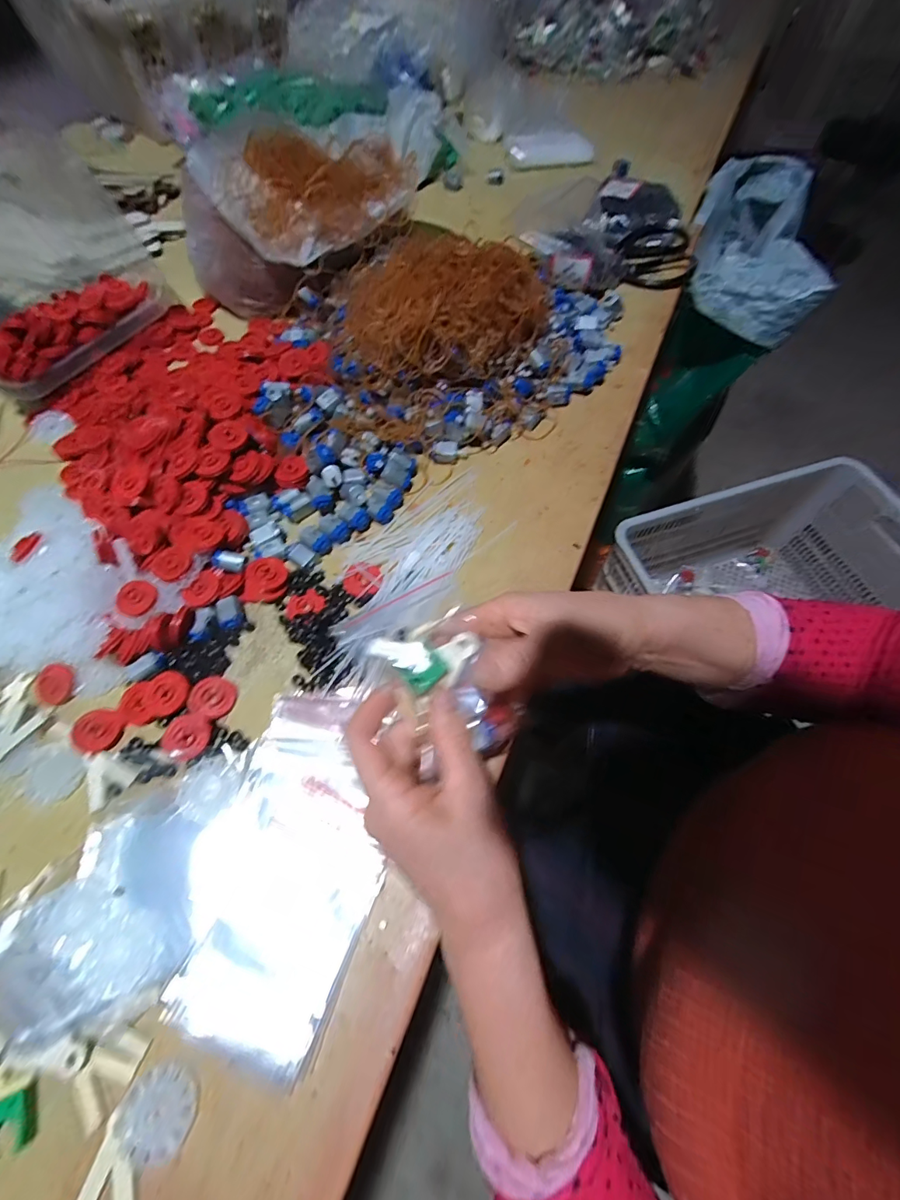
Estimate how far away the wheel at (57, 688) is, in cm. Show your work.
Edges: (54, 663), (54, 707)
Actual size ≈ 3.5 cm
Apparent size = 707 − 663 = 44 px
Focal length ≈ 450 px
Depth = focal length × actual size / apparent size = 450 × 3.5 / 44 = 35.8 cm
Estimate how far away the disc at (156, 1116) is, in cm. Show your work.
Edges: (157, 1065), (157, 1167)
Actual size ≈ 5.4 cm
Apparent size = 1167 − 1065 = 102 px
Depth = focal length × actual size / apparent size = 450 × 5.4 / 102 = 23.8 cm
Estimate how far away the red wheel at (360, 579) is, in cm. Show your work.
Edges: (342, 581), (382, 581)
Actual size ≈ 3.4 cm
Apparent size = 382 − 342 = 40 px
Depth = focal length × actual size / apparent size = 450 × 3.4 / 40 = 38.2 cm
